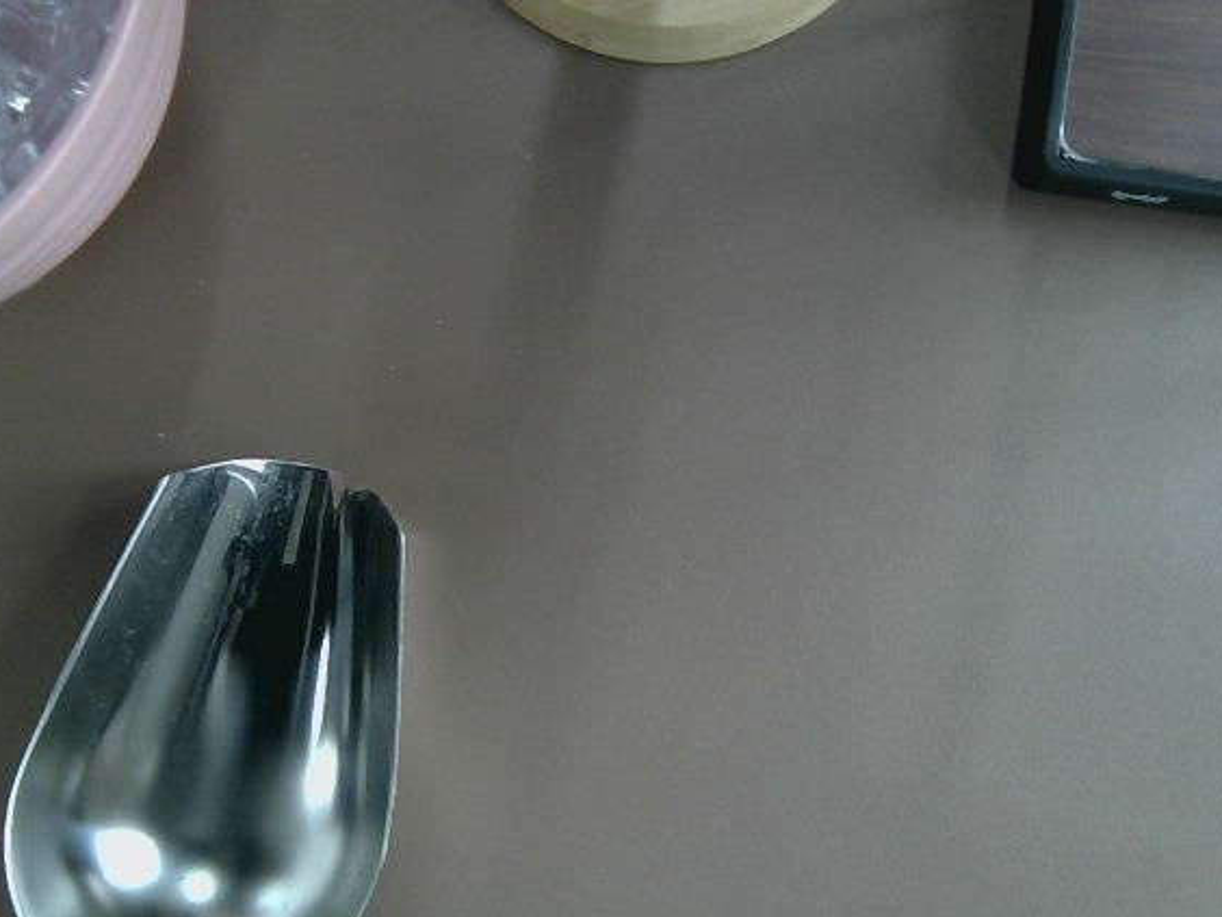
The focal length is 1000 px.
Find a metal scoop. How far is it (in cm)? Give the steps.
Position in the image: (204, 792)
Opposite edges: (57, 681), (388, 827)
Span in pixels = √((388 - 57)² + (827 - 681)²) = 362 px
Physical span ≈ 9.5 cm
Depth = focal length · physical span / span in pixels = 1000 · 9.5 / 362 = 26.2 cm
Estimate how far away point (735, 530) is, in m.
0.300
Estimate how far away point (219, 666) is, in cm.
27.6
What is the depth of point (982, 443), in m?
0.301
